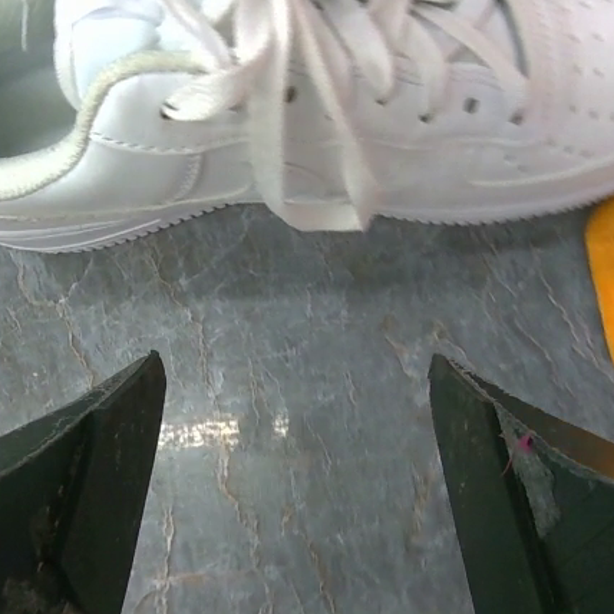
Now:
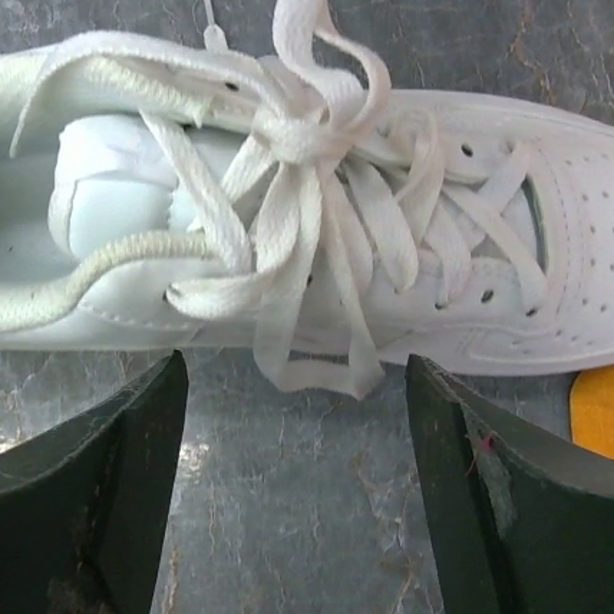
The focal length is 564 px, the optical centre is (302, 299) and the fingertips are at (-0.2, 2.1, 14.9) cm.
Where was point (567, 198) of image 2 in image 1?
[544, 10]
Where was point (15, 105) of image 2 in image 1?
out of view
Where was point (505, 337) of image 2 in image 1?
[498, 152]
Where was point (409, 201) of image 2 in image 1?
[380, 15]
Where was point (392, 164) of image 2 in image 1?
out of view
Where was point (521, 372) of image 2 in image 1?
[529, 208]
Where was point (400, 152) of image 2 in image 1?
out of view
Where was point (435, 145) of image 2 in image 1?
out of view
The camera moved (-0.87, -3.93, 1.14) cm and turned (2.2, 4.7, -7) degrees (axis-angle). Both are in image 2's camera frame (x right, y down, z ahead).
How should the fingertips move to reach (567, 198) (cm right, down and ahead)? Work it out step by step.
Same point in image 1: (544, 10)
Lens distortion: small
With the camera's turn undone = (544, 10) rotated by (-2.2, -4.7, 7) degrees = (517, 73)
Parallax in y = 73 − 198 = -125 px
Pixels from centre = 73 − 299 = -226 px
Depth = (focal length × move down − pixels from centre × move ahead) / parallax = (564 × (-3.93) − (-226) × 1.14) / (-125) = (-2216.52 − (-257.64)) / (-125) = -1958.88 / (-125) = 15.7 cm
Right of the camera = (x − centre x) × depth / focal length = (567 − 302) × 15.7 / 564 = 7.4 cm
Down from the camera = (y − centre y) × depth / focal length = (198 − 299) × 15.7 / 564 = -2.8 cm
From the fingertips = (right, down, depth) − fingertips = (7.4, -2.8, 15.7) − (-0.2, 2.1, 14.9) = (7.6, -4.9, 0.8) cm
Would closing now pinch that exact spot? no
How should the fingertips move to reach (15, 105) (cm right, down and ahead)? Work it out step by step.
Same point in image 1: out of view, so can't triangulate
Depth by eye ≈ 13.5 cm
Right of the camera = (x − centre x) × depth / focal length = (15 − 302) × 13.5 / 564 = -6.9 cm
Down from the camera = (y − centre y) × depth / focal length = (105 − 299) × 13.5 / 564 = -4.6 cm
From the fingertips = (right, down, depth) − fingertips = (-6.9, -4.6, 13.5) − (-0.2, 2.1, 14.9) = (-6.7, -6.7, -1.4) cm
Would closing now pinch that exact spot? no
